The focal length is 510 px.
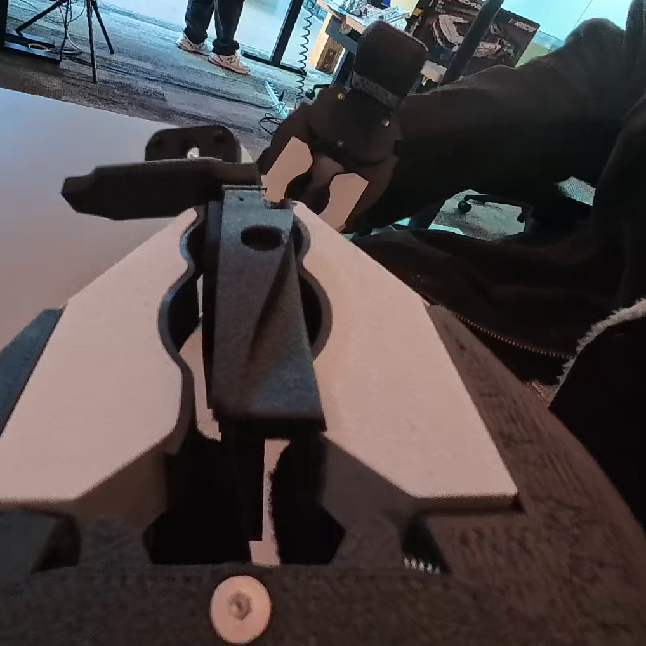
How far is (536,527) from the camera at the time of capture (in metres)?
0.069

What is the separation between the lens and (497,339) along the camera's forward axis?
39.5cm

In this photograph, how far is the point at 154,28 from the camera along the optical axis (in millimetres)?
3251

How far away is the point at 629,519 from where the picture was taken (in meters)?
0.072

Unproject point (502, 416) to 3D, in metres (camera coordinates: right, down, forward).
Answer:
(0.025, 0.013, 0.081)

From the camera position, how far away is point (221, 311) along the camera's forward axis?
8.7 centimetres

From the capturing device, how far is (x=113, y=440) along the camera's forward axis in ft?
0.228

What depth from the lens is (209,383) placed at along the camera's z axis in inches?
3.28

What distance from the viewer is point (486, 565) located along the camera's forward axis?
6.4cm

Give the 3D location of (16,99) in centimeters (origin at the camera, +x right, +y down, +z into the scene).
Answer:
(-27.5, -19.9, 39.9)

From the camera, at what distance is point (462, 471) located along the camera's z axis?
0.240 ft
